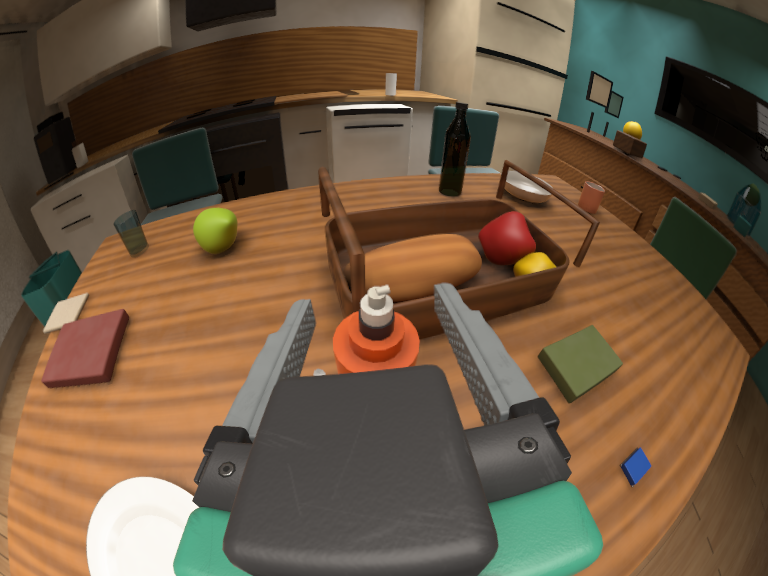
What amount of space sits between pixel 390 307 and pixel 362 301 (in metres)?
0.020

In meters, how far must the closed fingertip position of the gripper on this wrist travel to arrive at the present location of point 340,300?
0.287

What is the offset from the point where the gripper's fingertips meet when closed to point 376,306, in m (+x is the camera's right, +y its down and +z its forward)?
(0.001, 0.002, 0.020)

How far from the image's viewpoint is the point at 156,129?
1.625m

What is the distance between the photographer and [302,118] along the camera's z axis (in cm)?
178.5

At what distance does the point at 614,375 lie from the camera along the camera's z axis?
1.228 feet

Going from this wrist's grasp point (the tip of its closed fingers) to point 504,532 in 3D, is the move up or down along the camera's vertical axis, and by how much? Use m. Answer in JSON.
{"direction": "down", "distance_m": 0.032}

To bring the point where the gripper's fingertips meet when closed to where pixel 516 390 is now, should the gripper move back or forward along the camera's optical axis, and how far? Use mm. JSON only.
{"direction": "back", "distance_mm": 89}

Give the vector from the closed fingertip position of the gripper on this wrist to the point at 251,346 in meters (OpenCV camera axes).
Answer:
(-0.200, 0.081, 0.244)

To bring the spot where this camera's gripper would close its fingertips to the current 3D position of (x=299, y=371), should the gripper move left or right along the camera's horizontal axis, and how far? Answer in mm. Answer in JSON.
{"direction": "left", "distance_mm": 32}

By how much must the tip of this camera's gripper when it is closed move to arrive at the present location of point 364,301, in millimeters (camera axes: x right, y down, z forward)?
(-7, -1, 28)

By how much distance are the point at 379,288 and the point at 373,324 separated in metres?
0.025

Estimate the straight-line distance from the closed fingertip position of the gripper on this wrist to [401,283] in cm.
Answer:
28.8

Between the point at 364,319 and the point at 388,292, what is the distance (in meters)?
0.026

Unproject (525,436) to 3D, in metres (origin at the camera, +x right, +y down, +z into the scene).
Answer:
(0.031, 0.033, 0.053)

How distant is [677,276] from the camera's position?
601mm

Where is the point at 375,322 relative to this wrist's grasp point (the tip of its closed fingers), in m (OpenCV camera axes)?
(0.000, 0.013, 0.024)

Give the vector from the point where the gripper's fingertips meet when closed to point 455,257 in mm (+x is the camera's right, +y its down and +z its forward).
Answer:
(124, -60, 301)

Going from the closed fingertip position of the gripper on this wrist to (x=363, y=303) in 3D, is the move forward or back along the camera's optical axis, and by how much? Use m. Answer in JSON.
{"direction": "forward", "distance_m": 0.026}

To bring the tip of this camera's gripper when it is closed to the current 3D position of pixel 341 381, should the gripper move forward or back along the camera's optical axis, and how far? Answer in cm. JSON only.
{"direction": "back", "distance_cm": 12.1}
